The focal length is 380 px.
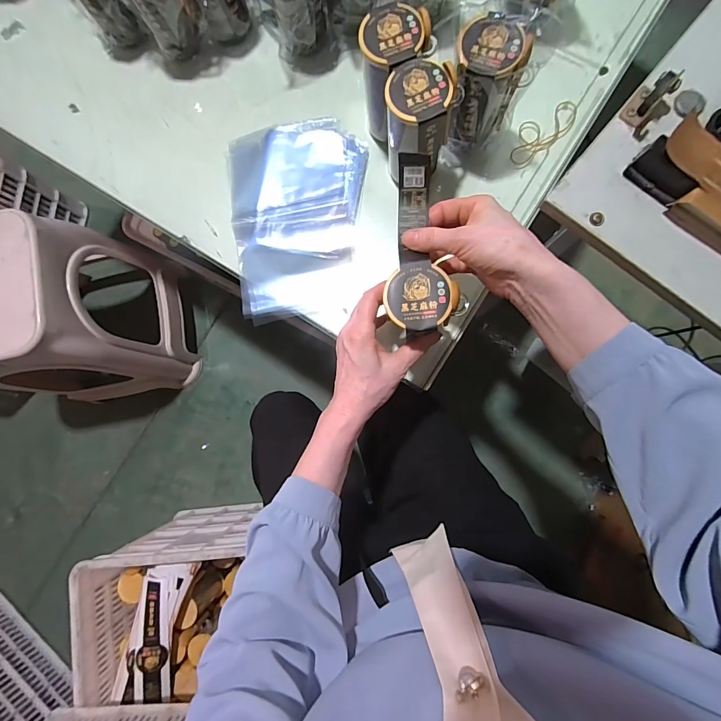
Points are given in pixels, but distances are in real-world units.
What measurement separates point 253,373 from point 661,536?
997 mm

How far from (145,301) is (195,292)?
0.145 meters

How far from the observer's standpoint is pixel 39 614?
1.068 m

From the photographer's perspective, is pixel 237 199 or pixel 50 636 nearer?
pixel 237 199

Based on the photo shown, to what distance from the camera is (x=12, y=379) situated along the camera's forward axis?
90.2cm

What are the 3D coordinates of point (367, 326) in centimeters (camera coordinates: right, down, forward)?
(0.8, -3.5, 38.9)

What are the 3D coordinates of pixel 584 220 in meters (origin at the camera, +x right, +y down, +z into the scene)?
(0.199, -0.124, 0.335)

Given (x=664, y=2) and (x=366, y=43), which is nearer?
(x=366, y=43)

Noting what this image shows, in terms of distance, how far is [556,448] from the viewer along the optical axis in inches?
39.12

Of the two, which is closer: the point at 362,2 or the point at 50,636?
the point at 362,2

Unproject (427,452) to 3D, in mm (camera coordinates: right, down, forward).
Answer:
(99, 136, 563)

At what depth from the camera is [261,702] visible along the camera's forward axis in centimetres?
27.6

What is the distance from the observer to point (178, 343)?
103.5 cm

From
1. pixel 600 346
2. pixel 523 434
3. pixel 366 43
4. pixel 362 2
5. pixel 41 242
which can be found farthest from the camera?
pixel 523 434

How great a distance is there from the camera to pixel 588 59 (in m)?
0.499

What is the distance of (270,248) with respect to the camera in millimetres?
512

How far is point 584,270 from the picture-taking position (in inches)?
23.63

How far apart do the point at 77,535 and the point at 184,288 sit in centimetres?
78.9

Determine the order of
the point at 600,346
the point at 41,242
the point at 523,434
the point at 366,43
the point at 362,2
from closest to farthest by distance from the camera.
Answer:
the point at 600,346 → the point at 366,43 → the point at 362,2 → the point at 41,242 → the point at 523,434

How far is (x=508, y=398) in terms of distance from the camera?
105.3cm

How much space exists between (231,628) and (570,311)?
0.395 m

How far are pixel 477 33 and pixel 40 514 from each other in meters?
1.521

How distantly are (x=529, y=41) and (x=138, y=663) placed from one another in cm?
116.7
